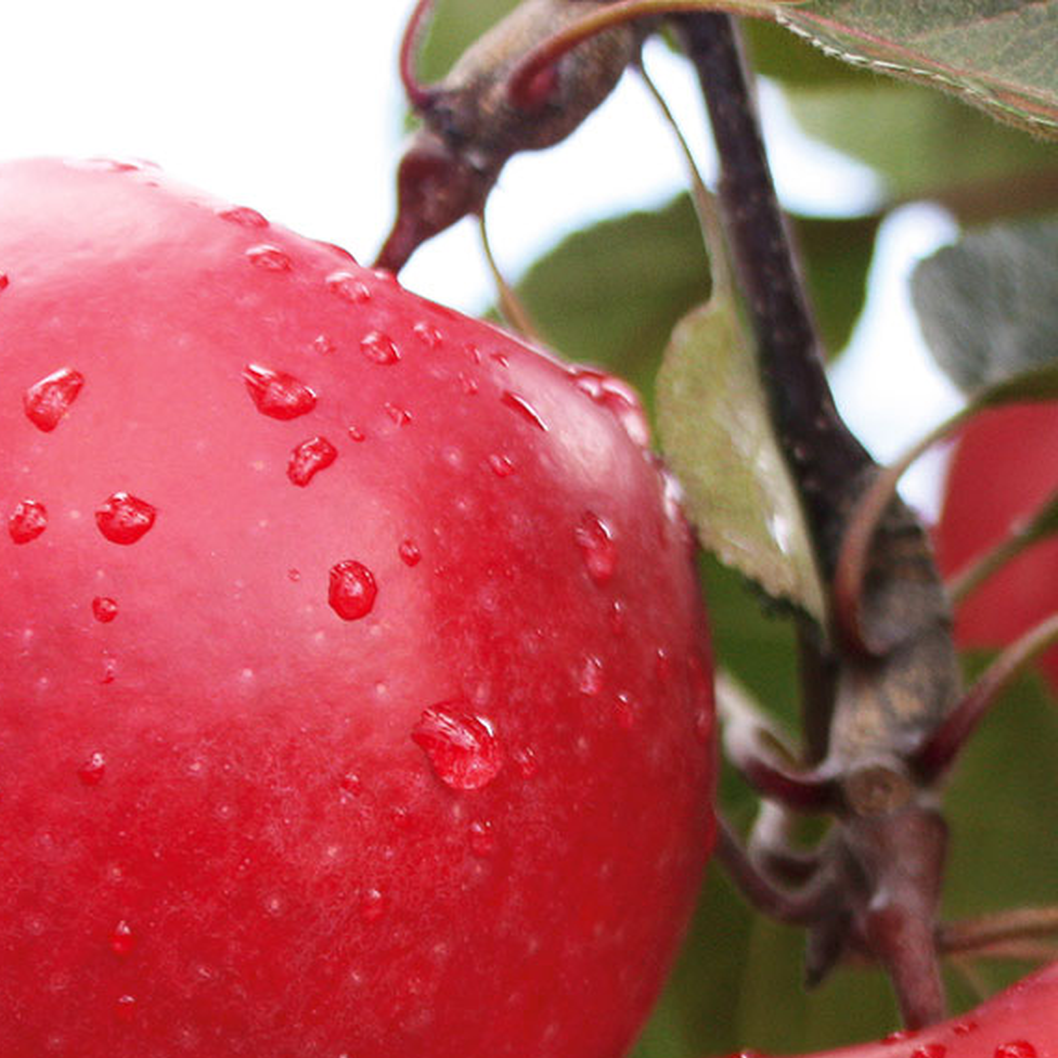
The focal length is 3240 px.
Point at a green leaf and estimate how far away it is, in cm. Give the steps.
Pixel: (667, 281)
Endpoints: (526, 299), (867, 262)
Apparent size = √((867 - 526)² + (299 - 262)²) = 343 px
True size ≈ 2.5 cm
Distance from the camera = focal length × true size / apparent size = 3240 × 2.5 / 343 = 23.6 cm
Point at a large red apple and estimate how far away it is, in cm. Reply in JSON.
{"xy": [34, 849], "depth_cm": 16.3}
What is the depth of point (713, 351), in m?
0.189
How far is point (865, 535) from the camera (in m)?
0.188
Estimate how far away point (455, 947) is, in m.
0.169
